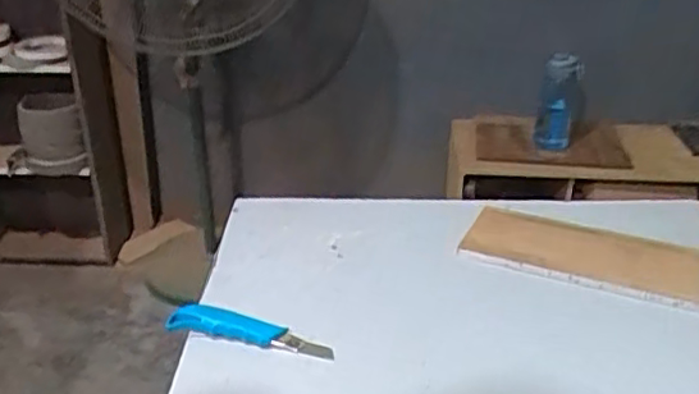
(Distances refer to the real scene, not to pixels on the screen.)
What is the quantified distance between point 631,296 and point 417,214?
12.24 inches

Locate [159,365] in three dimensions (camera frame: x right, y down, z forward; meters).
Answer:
(-0.559, 0.495, 2.157)

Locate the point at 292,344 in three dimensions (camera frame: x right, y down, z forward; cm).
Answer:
(-6.3, 16.4, 81.4)

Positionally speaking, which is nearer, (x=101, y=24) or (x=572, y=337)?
(x=572, y=337)

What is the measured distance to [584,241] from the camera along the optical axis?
3.227 feet

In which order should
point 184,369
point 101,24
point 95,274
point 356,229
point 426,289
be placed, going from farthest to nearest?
point 95,274 > point 101,24 > point 356,229 > point 426,289 > point 184,369

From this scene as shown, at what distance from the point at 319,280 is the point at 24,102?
1932 millimetres

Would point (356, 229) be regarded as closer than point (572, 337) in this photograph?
No

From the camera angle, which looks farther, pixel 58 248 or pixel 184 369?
pixel 58 248

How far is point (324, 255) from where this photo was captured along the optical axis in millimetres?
998

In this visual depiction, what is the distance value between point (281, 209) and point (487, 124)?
1.379 m

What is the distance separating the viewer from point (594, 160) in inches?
88.29

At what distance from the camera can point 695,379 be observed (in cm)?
73.5

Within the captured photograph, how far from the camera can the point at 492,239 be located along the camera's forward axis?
39.00 inches

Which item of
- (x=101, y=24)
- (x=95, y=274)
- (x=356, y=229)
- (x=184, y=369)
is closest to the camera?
(x=184, y=369)

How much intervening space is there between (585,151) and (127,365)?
5.019ft

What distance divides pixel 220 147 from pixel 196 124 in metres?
0.140

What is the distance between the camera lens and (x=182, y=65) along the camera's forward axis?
88.91 inches

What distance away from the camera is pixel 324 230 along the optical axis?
104.2cm

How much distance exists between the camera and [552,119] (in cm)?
219.5

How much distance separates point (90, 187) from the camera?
2659mm

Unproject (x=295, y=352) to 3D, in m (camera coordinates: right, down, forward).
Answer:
(-0.060, 0.171, 0.808)

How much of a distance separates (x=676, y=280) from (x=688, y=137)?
5.747ft
